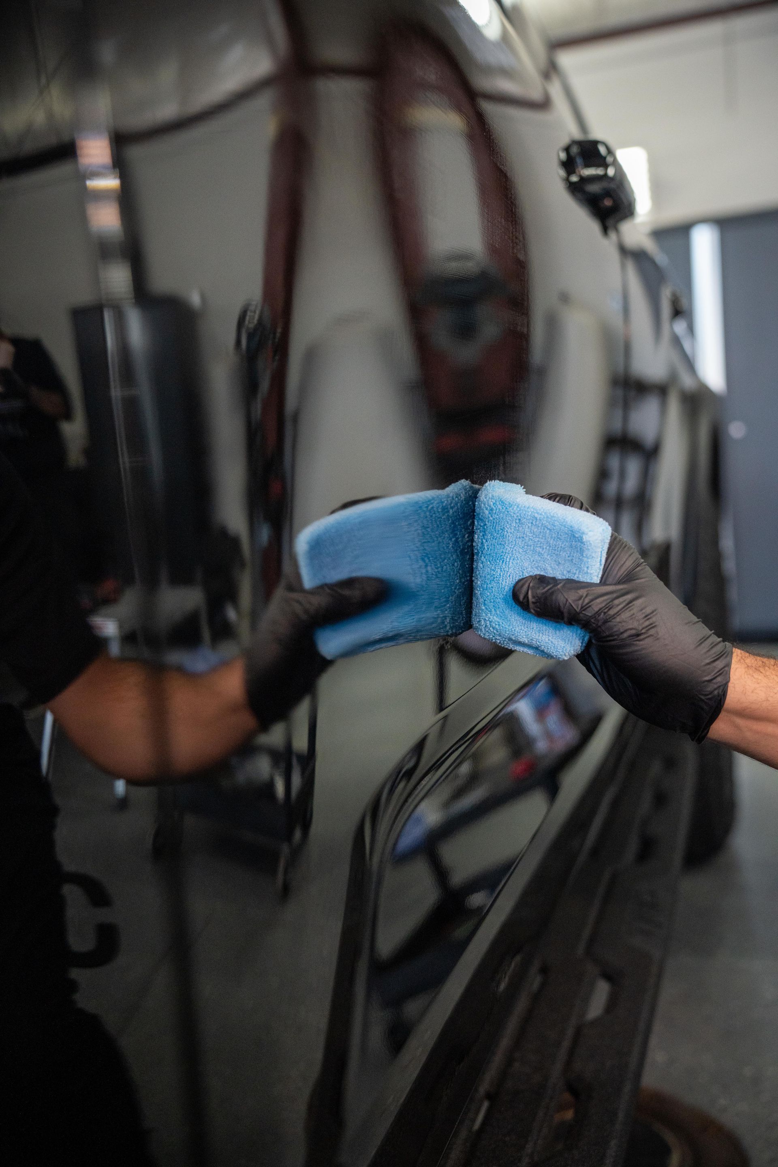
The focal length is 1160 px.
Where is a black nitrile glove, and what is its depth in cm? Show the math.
Position in the image: (639, 640)
Endpoints: (546, 497), (716, 717)
Size in pixels = sqrt((716 - 546)^2 + (717 - 497)^2) = 278 px
True size ≈ 19.6 cm
Depth = focal length * true size / size in pixels = 1160 * 19.6 / 278 = 81.8 cm
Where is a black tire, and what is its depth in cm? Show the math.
Position in the image: (717, 620)
Endpoints: (710, 858), (714, 431)
Size in pixels = sqrt((714 - 710)^2 + (858 - 431)^2) = 427 px
True size ≈ 67.6 cm
Depth = focal length * true size / size in pixels = 1160 * 67.6 / 427 = 183.6 cm
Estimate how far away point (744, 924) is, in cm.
169.2
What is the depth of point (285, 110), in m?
0.587
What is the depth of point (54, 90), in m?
0.531
